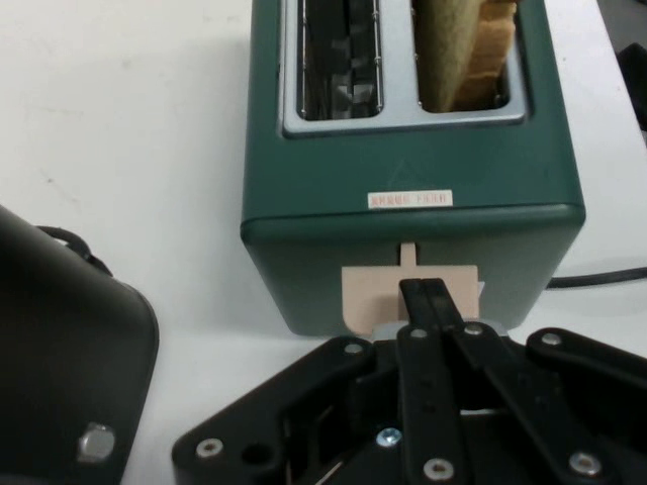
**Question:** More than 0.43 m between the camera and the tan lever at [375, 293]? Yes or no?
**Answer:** no

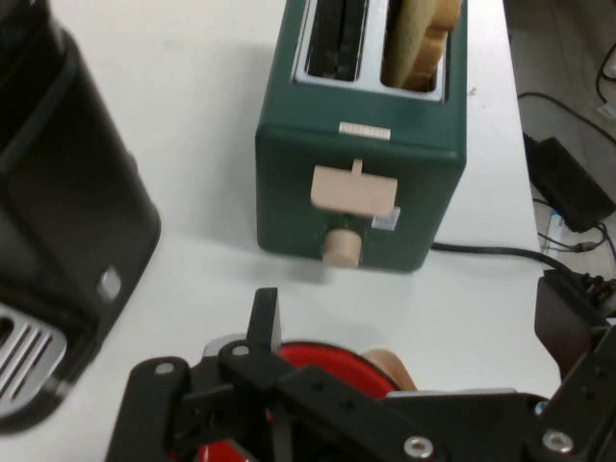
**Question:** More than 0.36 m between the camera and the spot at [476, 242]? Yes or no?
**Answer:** yes

